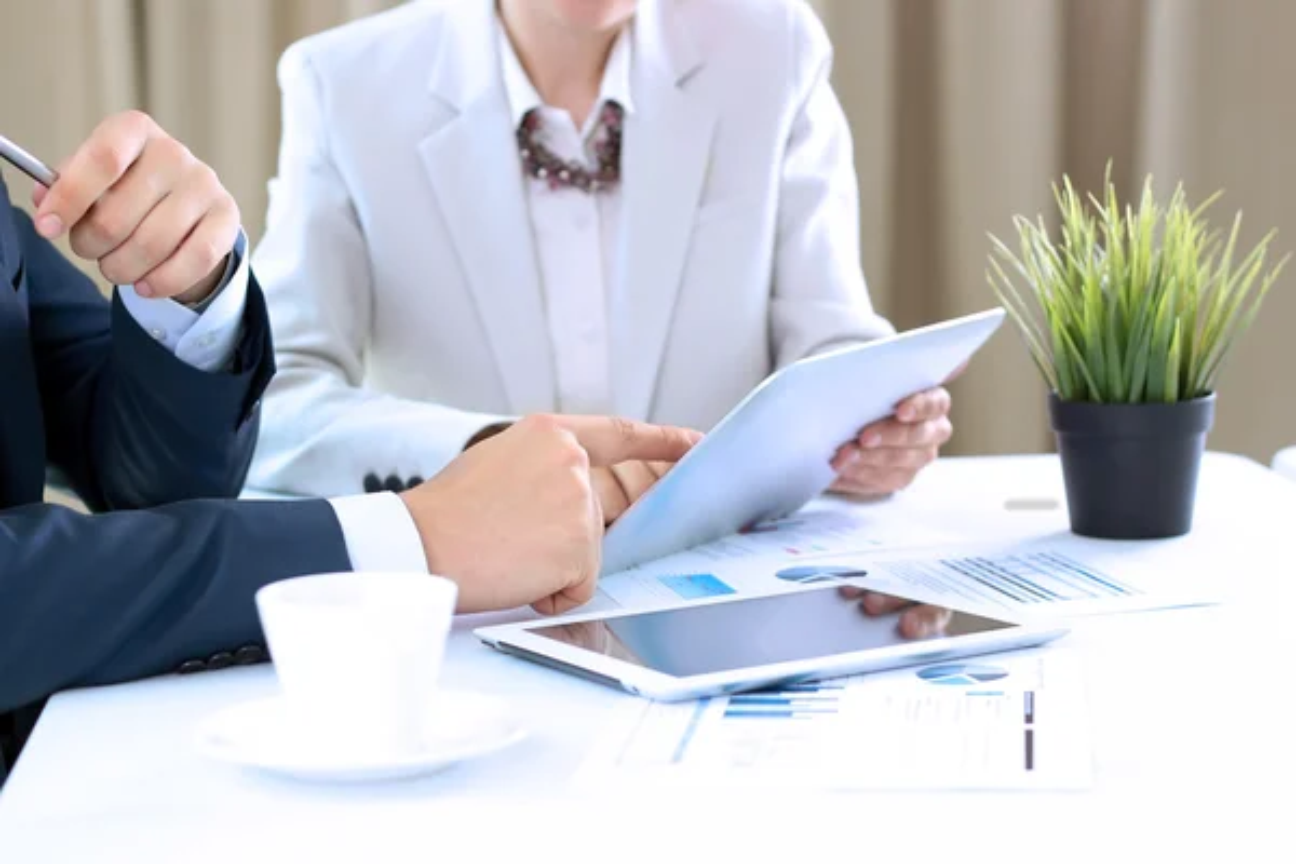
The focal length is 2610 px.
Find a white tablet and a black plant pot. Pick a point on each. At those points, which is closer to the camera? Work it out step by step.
White tablet: at (748, 642), depth ≈ 113.0 cm
Black plant pot: at (1130, 465), depth ≈ 141.3 cm
Comparison: 113.0 < 141.3
Closer: white tablet
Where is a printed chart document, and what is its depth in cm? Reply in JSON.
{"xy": [912, 569], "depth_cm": 132.3}
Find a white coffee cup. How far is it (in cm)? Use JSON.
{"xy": [359, 655], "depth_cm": 96.8}
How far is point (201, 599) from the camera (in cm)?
115.0
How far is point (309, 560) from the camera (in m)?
1.171
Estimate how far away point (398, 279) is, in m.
1.924
